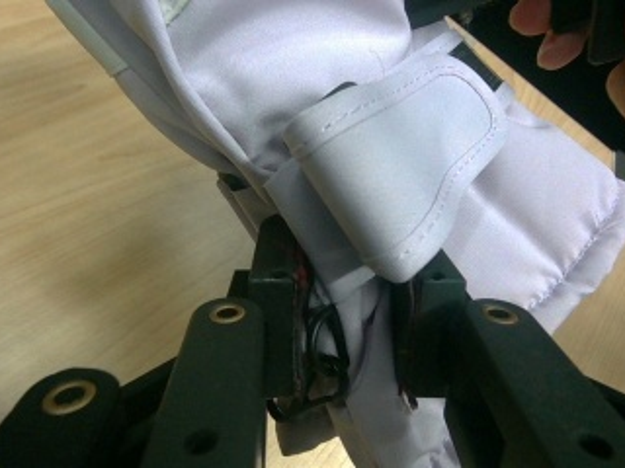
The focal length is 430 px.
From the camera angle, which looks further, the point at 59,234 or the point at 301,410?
the point at 59,234

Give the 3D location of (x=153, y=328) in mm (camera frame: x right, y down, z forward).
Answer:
(-81, 48, 211)

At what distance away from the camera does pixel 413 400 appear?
3.51 inches

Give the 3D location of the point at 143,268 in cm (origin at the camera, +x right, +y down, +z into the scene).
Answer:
(-9.1, 1.8, 22.6)

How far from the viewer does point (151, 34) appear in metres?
0.08

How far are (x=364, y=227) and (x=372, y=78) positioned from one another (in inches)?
1.59

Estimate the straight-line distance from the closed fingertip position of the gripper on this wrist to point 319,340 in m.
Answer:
0.03

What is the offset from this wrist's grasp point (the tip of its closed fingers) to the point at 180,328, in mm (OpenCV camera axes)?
(-74, 41, 102)

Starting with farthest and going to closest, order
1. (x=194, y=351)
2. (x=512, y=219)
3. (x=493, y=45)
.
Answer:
(x=493, y=45), (x=512, y=219), (x=194, y=351)

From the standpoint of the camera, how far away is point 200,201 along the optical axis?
10.16 inches

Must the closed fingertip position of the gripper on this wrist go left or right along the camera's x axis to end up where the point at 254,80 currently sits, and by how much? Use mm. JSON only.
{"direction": "left", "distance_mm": 18}

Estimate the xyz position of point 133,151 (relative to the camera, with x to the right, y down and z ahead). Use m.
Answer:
(-0.112, -0.052, 0.261)

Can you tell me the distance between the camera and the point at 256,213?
101 millimetres

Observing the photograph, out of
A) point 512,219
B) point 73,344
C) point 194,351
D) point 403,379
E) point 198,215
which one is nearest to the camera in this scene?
point 194,351

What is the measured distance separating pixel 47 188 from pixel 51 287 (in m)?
0.06

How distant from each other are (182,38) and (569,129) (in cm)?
44.9

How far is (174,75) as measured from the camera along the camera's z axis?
0.08 meters

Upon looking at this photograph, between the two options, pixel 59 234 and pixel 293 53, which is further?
pixel 59 234

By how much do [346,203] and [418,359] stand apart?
33mm

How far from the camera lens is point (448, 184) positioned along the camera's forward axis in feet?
0.28

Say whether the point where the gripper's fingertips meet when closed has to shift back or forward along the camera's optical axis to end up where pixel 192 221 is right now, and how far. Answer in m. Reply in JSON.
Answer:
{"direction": "forward", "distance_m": 0.135}

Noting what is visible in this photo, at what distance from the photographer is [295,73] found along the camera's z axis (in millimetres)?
91

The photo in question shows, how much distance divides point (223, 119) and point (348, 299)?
1.82 inches

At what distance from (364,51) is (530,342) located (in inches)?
2.80

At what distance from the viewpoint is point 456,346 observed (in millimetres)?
77

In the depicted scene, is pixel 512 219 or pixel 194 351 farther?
pixel 512 219

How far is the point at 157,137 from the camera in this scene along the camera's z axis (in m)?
0.27
